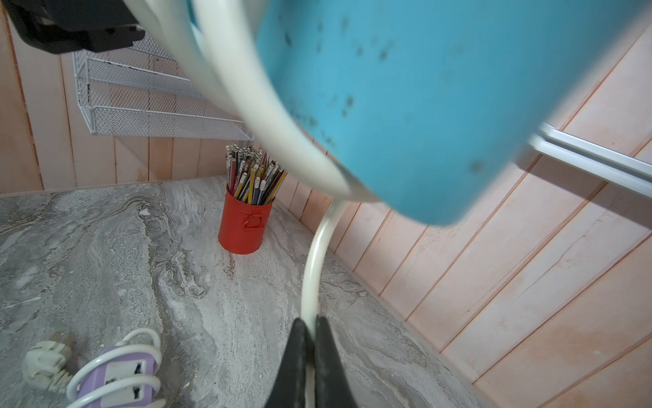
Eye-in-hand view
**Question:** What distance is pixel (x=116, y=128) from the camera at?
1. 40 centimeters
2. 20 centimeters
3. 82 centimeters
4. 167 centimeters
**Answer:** 1. 40 centimeters

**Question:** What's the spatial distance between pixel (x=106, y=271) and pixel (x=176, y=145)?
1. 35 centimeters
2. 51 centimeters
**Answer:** 1. 35 centimeters

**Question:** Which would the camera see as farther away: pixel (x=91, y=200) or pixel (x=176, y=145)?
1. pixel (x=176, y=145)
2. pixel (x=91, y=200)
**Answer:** 1. pixel (x=176, y=145)

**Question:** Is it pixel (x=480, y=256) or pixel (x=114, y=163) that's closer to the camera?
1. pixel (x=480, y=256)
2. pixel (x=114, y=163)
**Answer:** 1. pixel (x=480, y=256)

